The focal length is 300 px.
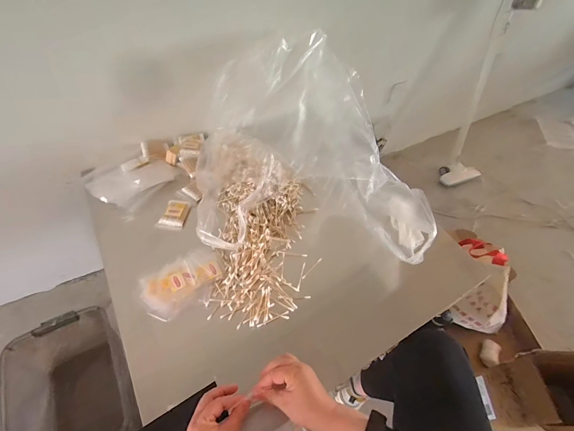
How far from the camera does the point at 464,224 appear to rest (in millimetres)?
1326

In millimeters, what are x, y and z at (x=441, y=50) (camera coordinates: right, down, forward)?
(630, -674, 1214)

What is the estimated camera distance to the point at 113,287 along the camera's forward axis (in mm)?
618

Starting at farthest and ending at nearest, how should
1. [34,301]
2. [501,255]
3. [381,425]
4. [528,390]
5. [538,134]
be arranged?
1. [538,134]
2. [34,301]
3. [501,255]
4. [528,390]
5. [381,425]

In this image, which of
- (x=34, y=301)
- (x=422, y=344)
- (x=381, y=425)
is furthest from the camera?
(x=34, y=301)

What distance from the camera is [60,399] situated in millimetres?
868

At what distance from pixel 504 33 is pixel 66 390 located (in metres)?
1.962

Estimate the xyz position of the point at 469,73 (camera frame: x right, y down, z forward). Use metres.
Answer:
(0.769, -0.598, 1.251)

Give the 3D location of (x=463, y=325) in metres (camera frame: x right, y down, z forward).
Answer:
(0.609, 0.378, 1.026)

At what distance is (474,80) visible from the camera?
1.255 meters

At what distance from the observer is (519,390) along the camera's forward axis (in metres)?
0.701

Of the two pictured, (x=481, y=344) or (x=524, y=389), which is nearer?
(x=524, y=389)

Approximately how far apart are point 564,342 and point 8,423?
1.655 meters

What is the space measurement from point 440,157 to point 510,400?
1065mm

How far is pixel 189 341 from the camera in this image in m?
0.577

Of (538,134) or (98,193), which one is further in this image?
(538,134)

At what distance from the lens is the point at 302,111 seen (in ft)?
2.906

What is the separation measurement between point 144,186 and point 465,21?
4.281 ft

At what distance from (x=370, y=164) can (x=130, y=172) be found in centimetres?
63.3

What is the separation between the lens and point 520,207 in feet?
4.563

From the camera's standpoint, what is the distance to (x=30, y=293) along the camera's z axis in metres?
1.022

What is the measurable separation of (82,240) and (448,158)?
164.2 centimetres

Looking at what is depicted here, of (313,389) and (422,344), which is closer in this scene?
(313,389)
